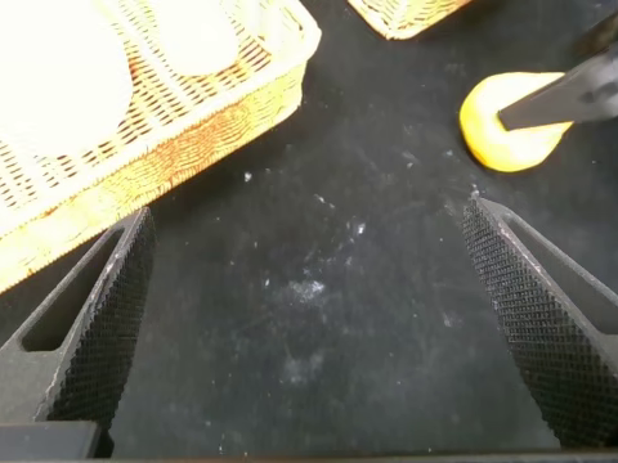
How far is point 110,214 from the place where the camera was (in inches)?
10.36

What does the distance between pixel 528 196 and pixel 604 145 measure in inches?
3.74

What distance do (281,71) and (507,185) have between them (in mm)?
203

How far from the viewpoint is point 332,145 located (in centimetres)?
32.5

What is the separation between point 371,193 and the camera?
0.318m

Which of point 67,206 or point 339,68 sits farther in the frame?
point 339,68

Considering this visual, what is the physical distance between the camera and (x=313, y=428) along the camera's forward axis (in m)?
0.258

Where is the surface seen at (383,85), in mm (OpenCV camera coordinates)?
(61, -122, 352)

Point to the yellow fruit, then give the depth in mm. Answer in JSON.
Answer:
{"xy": [491, 125], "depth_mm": 311}

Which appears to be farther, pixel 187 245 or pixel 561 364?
pixel 187 245

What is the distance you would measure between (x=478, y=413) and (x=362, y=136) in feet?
0.695

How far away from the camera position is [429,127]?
13.65 inches

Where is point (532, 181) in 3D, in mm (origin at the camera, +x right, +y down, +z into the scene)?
(178, -40, 347)

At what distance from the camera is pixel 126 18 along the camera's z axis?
32.0 centimetres

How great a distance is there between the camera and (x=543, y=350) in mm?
90

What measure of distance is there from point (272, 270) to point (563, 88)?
0.661 feet

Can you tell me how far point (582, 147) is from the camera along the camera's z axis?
0.368 metres

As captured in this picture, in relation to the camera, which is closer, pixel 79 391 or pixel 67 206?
pixel 79 391
